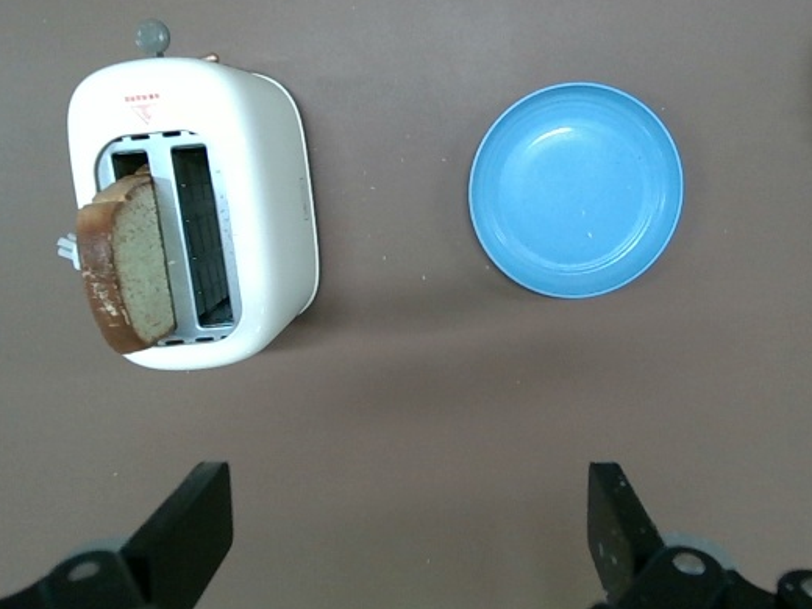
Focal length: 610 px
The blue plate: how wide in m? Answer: About 0.199 m.
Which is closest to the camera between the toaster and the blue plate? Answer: the toaster
